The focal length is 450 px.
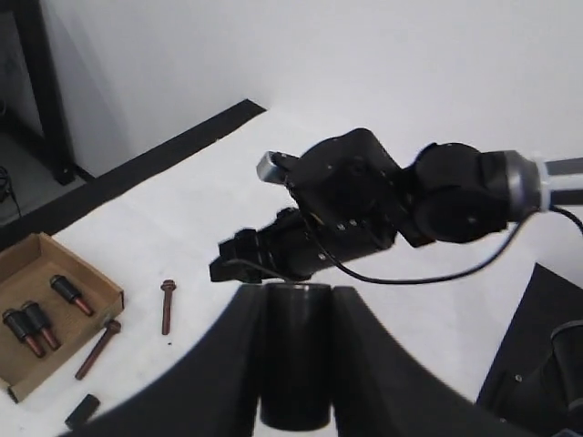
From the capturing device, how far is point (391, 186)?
0.340m

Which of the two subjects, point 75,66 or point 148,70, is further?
point 75,66

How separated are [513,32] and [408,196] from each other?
1.313 feet

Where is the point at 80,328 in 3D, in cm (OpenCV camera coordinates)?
(-26.8, 16.4, 57.5)

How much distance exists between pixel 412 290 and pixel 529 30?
0.404 m

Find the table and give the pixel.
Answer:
[228, 187]

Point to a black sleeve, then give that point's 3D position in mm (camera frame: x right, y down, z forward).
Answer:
[292, 363], at (0, 38, 104)

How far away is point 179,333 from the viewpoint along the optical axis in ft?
1.946

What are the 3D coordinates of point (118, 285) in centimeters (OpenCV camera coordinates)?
(-24.3, 12.1, 63.5)

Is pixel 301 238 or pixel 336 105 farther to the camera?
pixel 336 105

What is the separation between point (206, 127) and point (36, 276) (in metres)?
0.444

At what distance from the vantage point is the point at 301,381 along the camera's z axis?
10.3 centimetres

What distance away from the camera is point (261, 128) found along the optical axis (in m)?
0.968

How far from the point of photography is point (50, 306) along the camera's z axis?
59.1 centimetres

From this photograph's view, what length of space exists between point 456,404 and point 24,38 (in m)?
1.540

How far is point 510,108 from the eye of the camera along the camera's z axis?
668 millimetres

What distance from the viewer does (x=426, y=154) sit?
1.176 ft

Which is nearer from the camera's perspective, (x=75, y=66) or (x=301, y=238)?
(x=301, y=238)

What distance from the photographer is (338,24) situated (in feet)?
2.496
